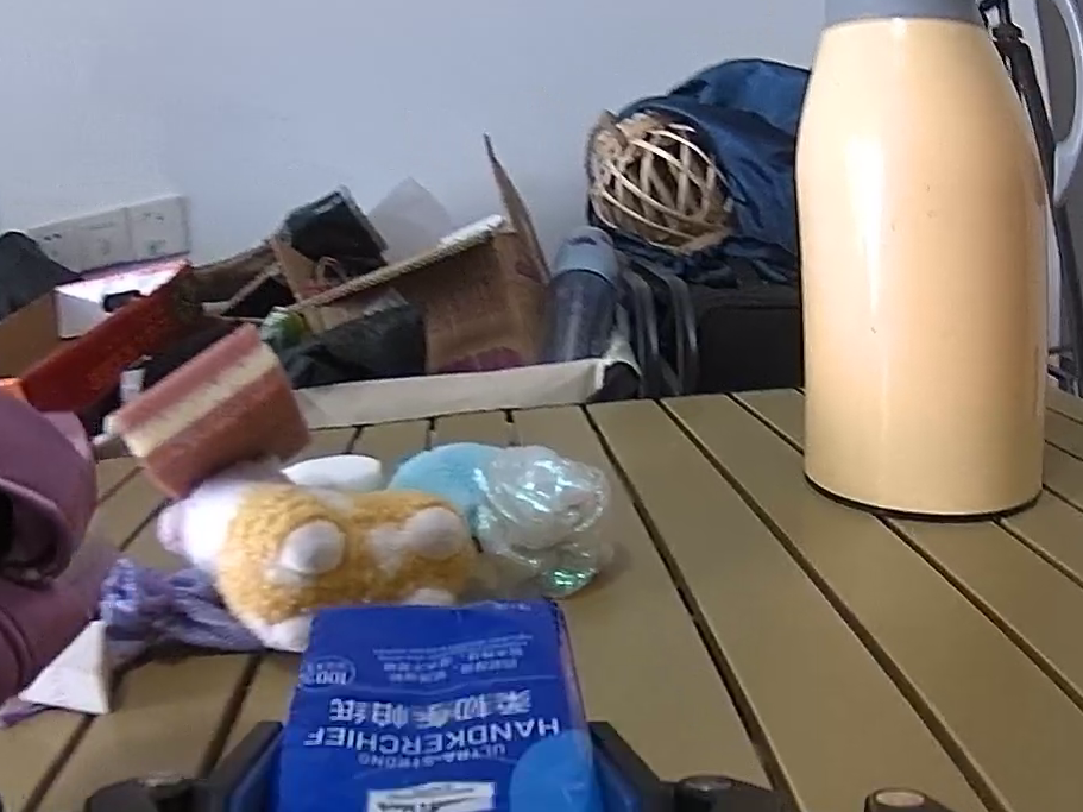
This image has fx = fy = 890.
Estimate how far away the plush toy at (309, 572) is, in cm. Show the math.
Actual span ≈ 6.2 cm
Opposite edges: (294, 650), (326, 488)
Apparent span = √((326 - 294)² + (650 - 488)²) = 165 px
Distance from the camera = focal length × actual span / apparent span = 890 × 6.2 / 165 = 33.4 cm
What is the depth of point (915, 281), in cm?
36.7
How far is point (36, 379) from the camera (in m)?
0.773
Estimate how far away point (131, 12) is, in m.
1.103
